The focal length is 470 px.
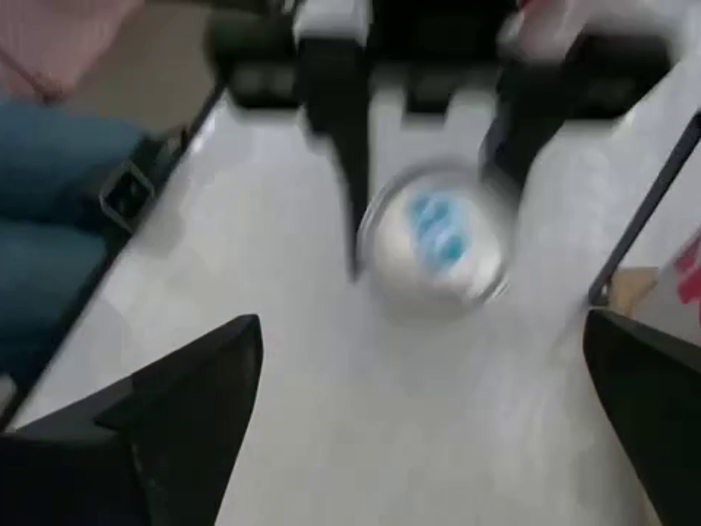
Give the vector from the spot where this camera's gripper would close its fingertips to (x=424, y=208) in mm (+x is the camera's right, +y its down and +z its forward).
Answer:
(9, -38, 60)

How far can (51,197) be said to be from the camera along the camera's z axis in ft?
1.965

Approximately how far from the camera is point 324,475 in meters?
0.317

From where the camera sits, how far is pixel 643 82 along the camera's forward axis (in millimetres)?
177

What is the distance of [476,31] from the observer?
0.184m

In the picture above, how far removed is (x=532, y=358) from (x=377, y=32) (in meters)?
0.241

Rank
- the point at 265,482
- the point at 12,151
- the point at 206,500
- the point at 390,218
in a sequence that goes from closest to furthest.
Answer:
the point at 206,500
the point at 390,218
the point at 265,482
the point at 12,151

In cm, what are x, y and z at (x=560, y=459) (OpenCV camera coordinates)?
(13.4, 12.6, 29.4)

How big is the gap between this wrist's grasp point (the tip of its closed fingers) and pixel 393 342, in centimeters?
24.7

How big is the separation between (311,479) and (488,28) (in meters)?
0.284

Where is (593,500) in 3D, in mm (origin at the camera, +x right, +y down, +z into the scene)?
(149, 145, 280)

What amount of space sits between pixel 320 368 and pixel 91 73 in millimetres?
1784

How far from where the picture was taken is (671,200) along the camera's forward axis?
361mm

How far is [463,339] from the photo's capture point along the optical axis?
1.122ft

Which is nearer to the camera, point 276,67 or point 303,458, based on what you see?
point 276,67

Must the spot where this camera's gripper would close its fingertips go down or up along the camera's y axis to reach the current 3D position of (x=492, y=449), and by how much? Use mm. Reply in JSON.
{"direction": "down", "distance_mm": 103}

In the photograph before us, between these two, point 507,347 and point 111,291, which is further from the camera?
point 111,291

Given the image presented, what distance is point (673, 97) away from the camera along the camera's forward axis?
0.405 metres

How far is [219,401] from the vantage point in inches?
3.30

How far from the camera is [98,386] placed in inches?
14.91

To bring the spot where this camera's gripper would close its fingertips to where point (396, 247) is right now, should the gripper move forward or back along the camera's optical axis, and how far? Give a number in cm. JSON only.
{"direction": "forward", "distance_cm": 6.2}

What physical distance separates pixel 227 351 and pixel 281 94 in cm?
14.3

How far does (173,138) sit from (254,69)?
321mm

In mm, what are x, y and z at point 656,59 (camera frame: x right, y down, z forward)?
(116, -77, 173)

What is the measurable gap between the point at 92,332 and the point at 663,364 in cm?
42.0

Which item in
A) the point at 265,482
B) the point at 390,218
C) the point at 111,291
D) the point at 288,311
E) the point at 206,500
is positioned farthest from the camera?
the point at 111,291
